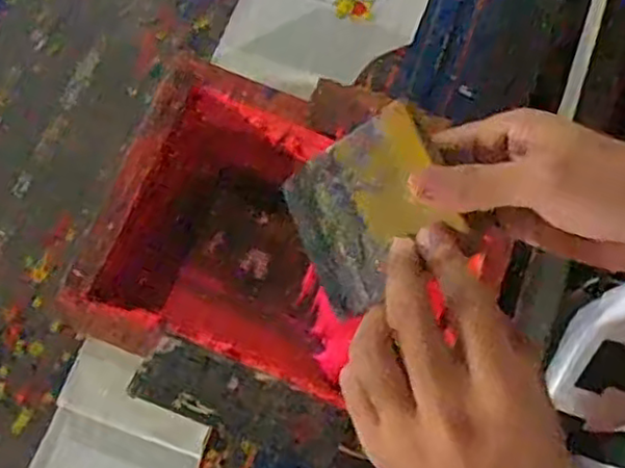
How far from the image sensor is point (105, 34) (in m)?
0.57

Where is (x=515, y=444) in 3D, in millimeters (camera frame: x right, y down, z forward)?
(86, 89, 303)

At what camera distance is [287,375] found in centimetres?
48.5

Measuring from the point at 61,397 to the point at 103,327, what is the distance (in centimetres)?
6.1

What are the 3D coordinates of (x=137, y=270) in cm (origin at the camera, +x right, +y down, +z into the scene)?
(-11.8, 2.5, 48.8)

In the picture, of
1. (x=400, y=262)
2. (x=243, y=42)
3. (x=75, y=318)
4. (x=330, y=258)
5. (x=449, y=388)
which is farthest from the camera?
(x=243, y=42)

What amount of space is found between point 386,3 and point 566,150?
0.29 m

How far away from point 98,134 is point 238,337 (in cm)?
19.0

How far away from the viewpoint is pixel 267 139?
1.696ft

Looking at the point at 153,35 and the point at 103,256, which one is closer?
the point at 103,256

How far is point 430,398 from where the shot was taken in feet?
0.97

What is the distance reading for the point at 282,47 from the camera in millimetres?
570

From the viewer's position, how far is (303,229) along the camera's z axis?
1.300 ft

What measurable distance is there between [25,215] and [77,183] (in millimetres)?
44

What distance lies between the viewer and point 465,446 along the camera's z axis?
0.29 m

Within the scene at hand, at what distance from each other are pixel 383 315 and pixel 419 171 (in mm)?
78

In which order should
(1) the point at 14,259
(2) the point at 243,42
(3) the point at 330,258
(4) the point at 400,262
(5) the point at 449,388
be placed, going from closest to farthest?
(5) the point at 449,388 < (4) the point at 400,262 < (3) the point at 330,258 < (1) the point at 14,259 < (2) the point at 243,42

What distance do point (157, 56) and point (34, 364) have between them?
246mm

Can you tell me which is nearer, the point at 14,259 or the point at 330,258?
the point at 330,258

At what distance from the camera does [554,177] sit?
0.33 metres

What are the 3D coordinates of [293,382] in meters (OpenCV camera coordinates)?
(-0.012, 0.099, 0.482)

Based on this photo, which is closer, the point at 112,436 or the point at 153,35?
the point at 112,436

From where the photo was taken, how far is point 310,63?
0.56 metres
